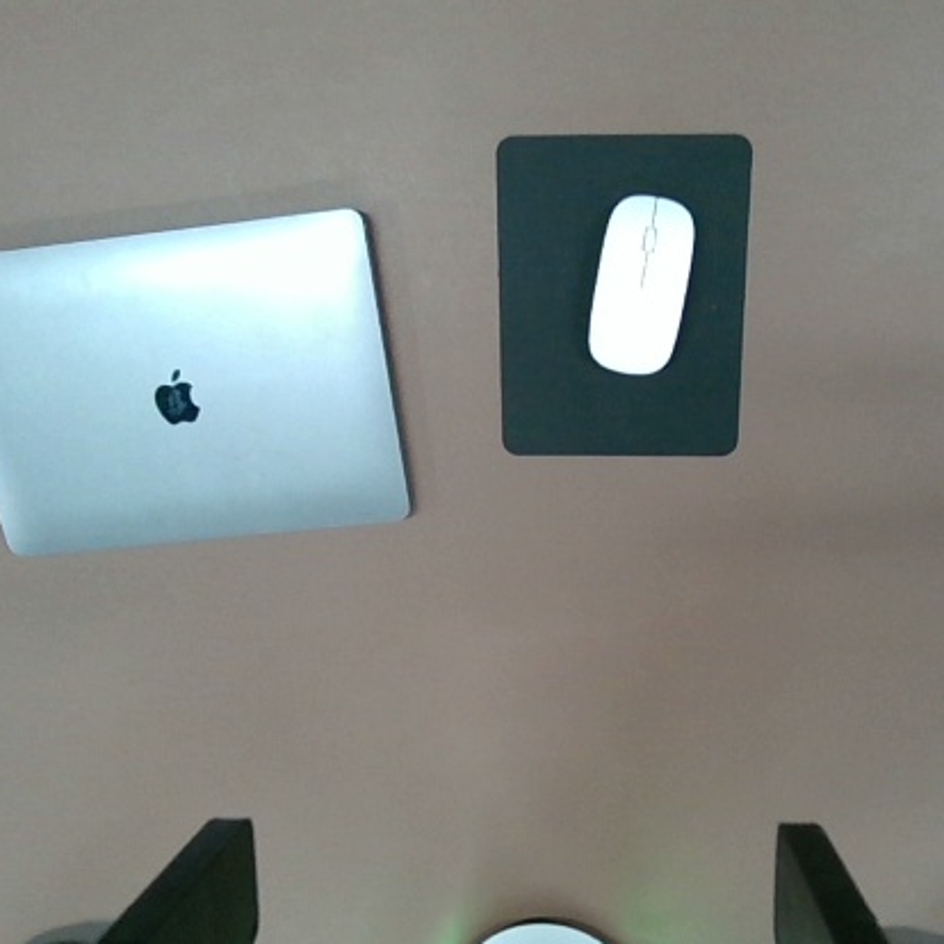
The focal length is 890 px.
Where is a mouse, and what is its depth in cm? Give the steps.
Location: (646, 256)
Endpoints: (627, 372), (656, 196)
Size in pixels = √((656 - 627)² + (372 - 196)²) = 178 px
Real size ≈ 11.2 cm
Depth = focal length × real size / size in pixels = 890 × 11.2 / 178 = 56.0 cm
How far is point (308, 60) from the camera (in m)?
0.557
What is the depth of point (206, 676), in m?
0.685
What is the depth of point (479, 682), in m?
0.680
